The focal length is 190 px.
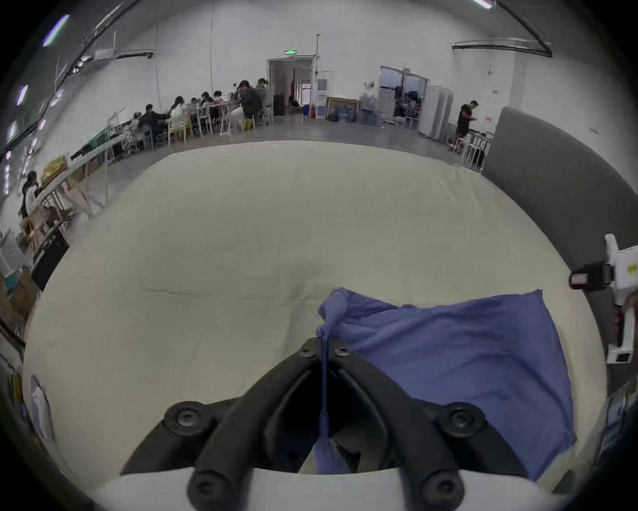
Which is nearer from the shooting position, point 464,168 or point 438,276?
point 438,276

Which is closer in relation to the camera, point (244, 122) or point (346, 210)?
point (346, 210)

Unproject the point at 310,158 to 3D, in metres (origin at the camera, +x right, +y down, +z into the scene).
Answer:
(-0.033, -0.366, 0.671)

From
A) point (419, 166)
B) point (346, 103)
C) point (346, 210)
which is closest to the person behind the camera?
point (346, 210)

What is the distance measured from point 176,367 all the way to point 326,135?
3923mm

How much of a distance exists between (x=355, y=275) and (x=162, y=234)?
42.2 cm

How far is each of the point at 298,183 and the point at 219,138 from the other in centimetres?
401.3

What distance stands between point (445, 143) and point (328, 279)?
688.9 cm

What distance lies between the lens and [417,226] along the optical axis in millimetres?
396

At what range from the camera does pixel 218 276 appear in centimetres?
28.1

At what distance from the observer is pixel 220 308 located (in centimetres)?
24.2

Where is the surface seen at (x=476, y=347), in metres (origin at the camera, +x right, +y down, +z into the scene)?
(0.195, 0.115, 0.169)

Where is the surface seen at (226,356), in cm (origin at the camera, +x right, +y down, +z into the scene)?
(-11.3, 12.2, 19.8)

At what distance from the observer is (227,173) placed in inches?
22.33

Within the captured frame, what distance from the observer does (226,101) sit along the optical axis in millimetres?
2996

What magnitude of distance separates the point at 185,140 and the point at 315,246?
16.785 ft

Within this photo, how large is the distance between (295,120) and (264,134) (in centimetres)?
220.1

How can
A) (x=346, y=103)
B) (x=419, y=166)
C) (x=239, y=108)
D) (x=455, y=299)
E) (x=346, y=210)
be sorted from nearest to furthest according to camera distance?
1. (x=455, y=299)
2. (x=346, y=210)
3. (x=419, y=166)
4. (x=239, y=108)
5. (x=346, y=103)

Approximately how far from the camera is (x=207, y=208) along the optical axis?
416 millimetres

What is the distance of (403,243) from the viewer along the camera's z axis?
0.35 meters

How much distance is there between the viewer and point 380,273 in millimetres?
299

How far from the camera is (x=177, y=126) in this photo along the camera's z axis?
9.814ft

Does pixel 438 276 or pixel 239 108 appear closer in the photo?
pixel 438 276
